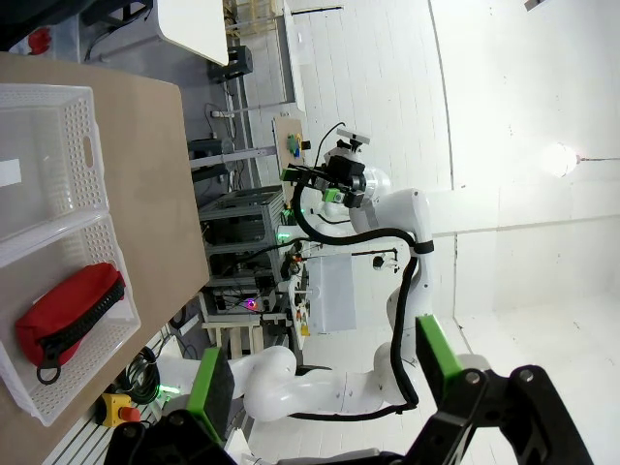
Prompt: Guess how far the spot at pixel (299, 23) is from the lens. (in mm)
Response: About 3755 millimetres

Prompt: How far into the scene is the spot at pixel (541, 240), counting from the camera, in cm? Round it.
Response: About 400 centimetres

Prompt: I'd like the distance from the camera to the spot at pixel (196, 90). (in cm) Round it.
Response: About 300 centimetres

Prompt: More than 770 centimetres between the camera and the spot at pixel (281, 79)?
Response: No

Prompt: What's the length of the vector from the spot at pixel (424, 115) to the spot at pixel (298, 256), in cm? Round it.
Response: About 238 centimetres

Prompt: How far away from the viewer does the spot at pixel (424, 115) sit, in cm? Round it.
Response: About 387 centimetres

